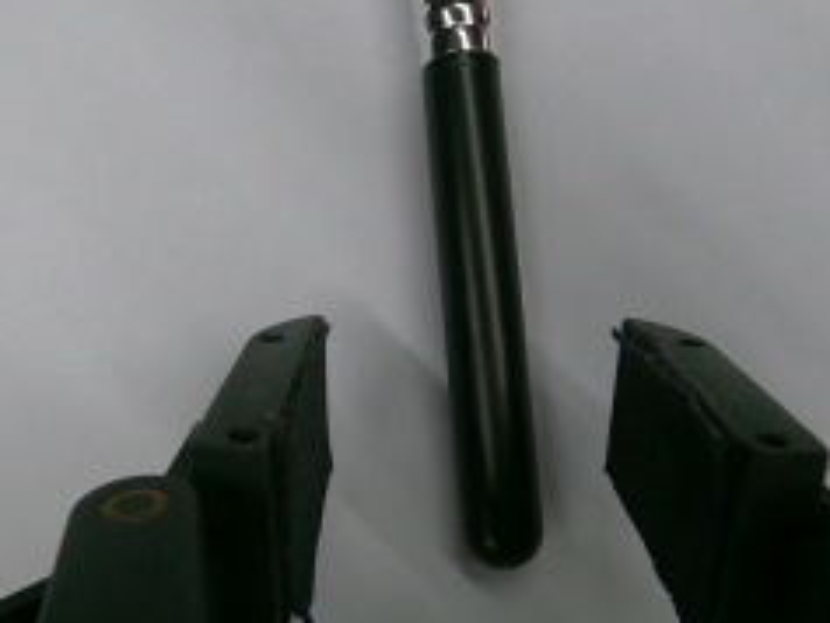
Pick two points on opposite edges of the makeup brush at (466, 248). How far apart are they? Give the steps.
Physical size ≈ 1.1 cm
Opposite edges: (440, 251), (516, 243)
Size in pixels = √((516 - 440)² + (251 - 243)²) = 76 px
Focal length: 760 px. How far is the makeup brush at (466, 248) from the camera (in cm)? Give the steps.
Depth = focal length · physical size / size in pixels = 760 · 1.1 / 76 = 11.0 cm
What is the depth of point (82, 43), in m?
0.122
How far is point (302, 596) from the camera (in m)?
0.080
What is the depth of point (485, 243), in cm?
10.9
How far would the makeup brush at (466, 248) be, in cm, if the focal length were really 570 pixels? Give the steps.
Depth = focal length · physical size / size in pixels = 570 · 1.1 / 76 = 8.2 cm
